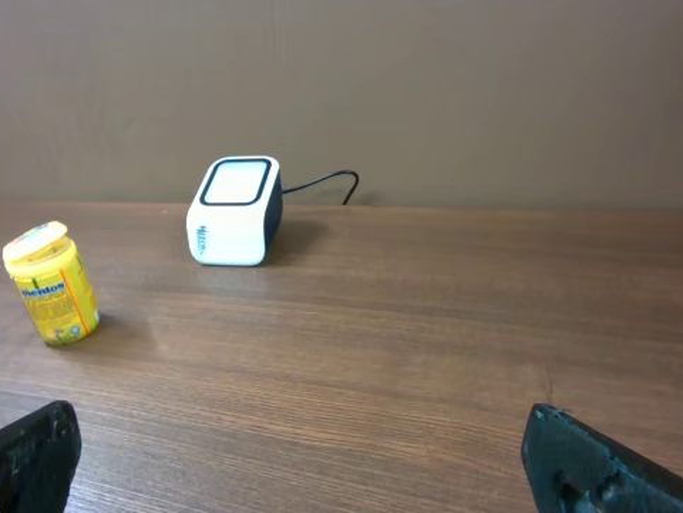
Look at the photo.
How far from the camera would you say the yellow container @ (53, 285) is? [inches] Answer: 14.6 inches
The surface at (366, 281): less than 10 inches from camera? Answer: no
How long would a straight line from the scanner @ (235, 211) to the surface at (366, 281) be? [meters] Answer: 0.158 meters
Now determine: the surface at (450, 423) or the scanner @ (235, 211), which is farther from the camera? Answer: the scanner @ (235, 211)
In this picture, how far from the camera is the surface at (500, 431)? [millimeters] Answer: 304 millimeters
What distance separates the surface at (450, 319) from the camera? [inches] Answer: 16.0 inches
